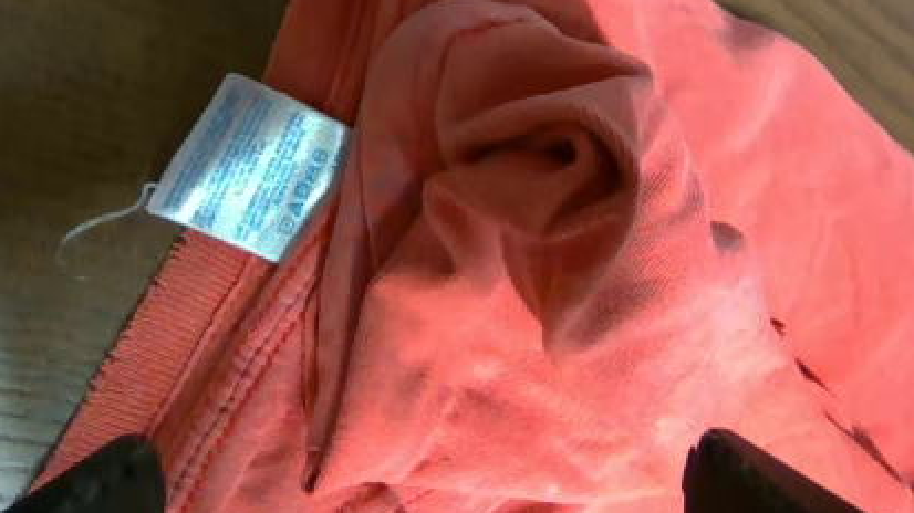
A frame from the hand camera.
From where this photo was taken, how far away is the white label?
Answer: ~5.6 inches
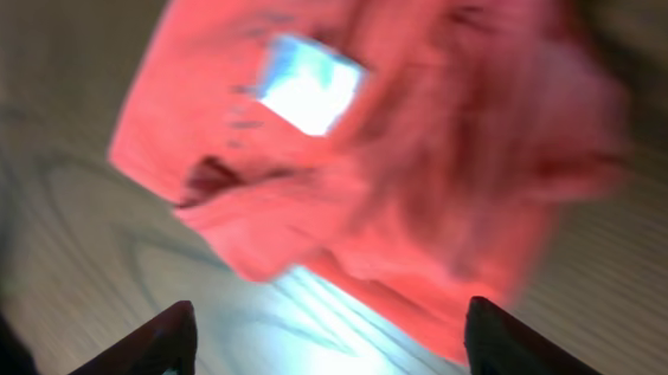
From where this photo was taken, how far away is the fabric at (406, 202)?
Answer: ~6.9 inches
